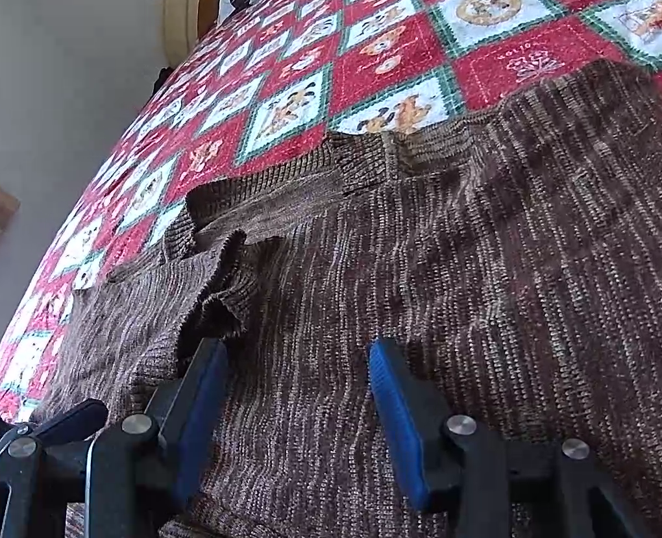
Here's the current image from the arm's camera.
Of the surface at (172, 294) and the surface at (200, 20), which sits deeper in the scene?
the surface at (200, 20)
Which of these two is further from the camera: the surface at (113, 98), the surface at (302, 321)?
the surface at (113, 98)
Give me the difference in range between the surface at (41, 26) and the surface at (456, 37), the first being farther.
1169 millimeters
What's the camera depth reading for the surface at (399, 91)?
228 millimeters
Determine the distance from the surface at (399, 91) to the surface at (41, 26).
2269 millimeters
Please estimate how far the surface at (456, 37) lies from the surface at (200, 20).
1650 millimeters
